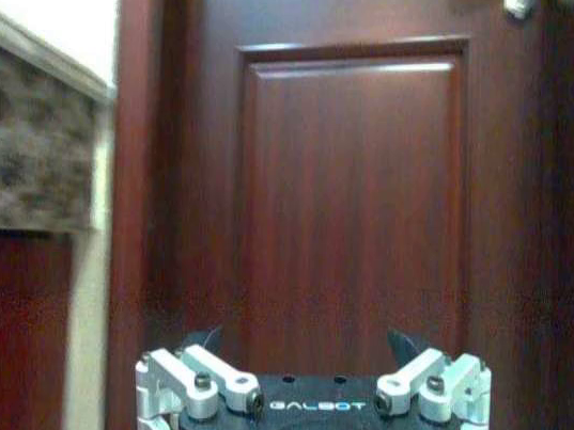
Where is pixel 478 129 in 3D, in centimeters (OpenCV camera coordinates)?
(33.6, -11.2, 59.4)

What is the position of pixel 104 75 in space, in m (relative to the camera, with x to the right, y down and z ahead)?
(-0.315, -0.182, 0.597)

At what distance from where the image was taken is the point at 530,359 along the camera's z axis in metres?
0.557

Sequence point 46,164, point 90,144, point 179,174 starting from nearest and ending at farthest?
point 46,164 < point 90,144 < point 179,174

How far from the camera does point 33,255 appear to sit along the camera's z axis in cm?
53.5

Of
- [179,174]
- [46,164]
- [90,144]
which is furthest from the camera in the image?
[179,174]

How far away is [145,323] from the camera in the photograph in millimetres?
599

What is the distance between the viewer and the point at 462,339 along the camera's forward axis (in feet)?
1.915

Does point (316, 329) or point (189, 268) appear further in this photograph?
point (189, 268)

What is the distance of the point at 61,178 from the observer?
541 millimetres

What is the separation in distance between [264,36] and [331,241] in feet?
1.086

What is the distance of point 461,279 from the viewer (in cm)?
58.8

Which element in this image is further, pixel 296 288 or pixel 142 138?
pixel 296 288

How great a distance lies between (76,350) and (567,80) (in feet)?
2.889

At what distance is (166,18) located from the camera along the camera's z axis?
2.088ft

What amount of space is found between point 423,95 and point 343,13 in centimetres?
19.2

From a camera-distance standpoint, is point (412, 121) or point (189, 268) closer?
point (412, 121)

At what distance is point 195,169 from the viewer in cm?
69.4

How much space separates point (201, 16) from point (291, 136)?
0.886 feet

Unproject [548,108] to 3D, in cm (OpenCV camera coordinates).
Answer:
(43.6, -13.3, 56.2)

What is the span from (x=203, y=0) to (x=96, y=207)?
1.232 ft

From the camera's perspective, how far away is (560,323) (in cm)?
51.2

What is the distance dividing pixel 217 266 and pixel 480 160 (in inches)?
19.77
